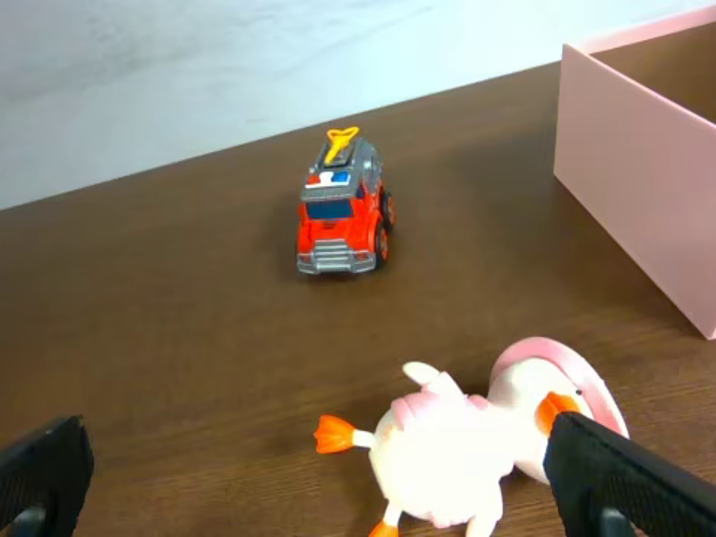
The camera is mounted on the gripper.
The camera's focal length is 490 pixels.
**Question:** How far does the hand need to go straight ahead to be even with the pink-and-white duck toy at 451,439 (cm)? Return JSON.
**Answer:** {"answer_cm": 7.2}

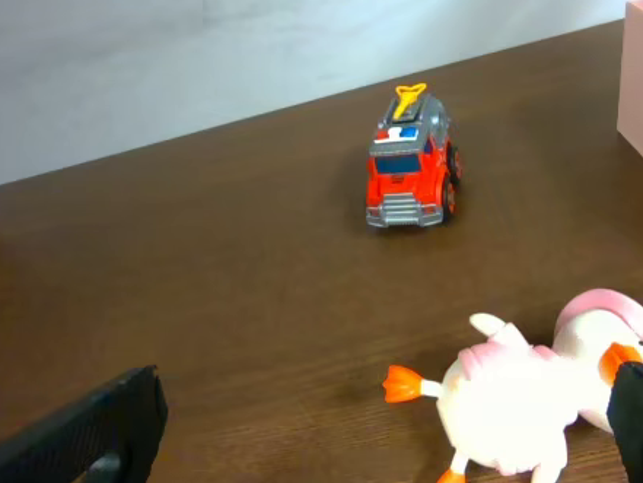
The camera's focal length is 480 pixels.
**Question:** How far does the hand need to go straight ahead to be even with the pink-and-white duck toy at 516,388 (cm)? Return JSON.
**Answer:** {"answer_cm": 7.2}

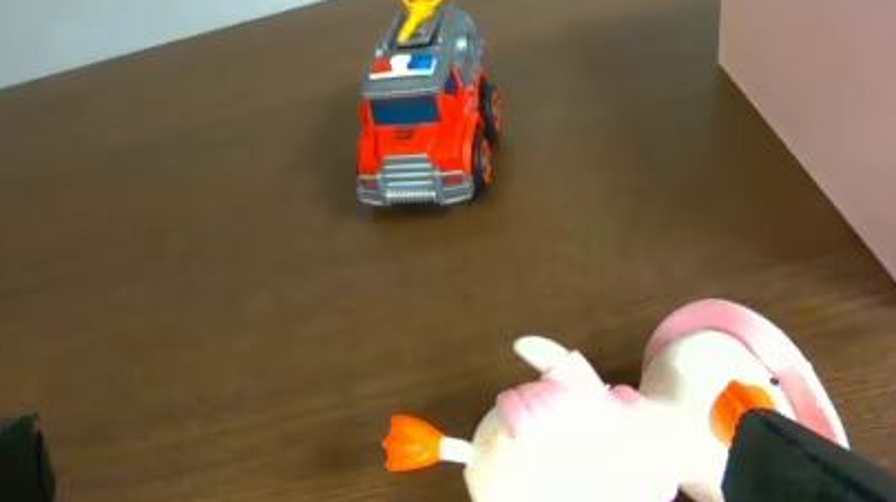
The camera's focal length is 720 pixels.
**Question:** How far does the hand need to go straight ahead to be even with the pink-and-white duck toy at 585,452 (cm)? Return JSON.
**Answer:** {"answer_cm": 7.2}

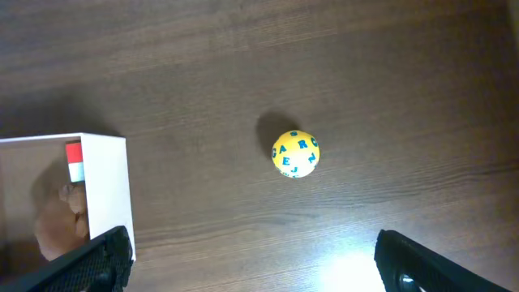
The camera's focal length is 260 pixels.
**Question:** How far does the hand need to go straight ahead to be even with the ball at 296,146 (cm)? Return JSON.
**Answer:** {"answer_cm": 24.2}

